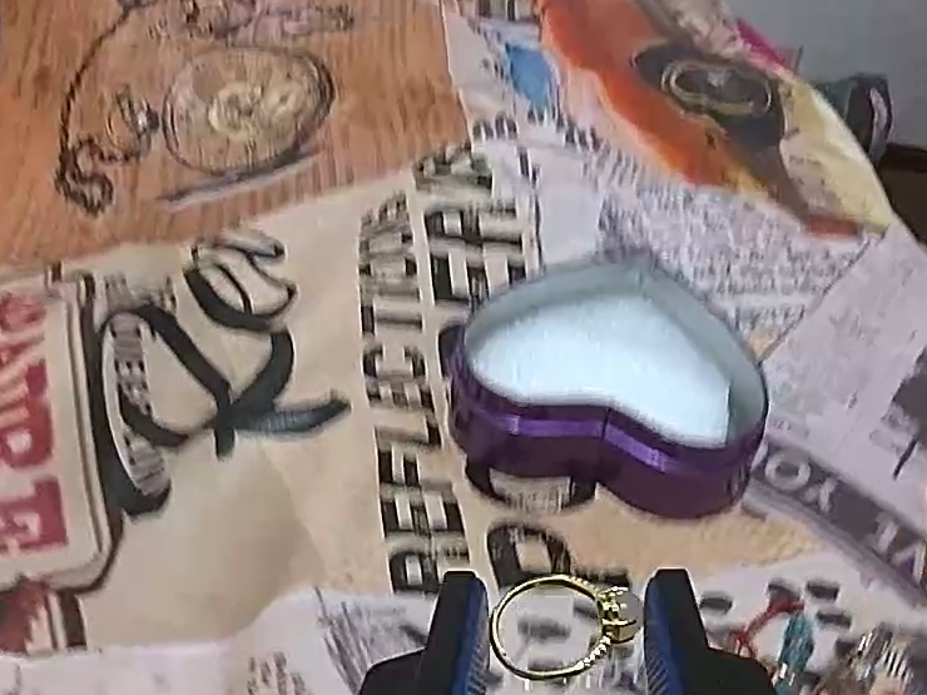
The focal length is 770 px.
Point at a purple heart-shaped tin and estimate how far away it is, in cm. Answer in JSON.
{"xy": [689, 462], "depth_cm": 22.6}
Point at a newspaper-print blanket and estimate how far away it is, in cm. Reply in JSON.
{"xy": [98, 507], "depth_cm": 21.7}
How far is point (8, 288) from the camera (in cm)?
35.4
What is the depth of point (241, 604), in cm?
18.8
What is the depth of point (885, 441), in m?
0.276
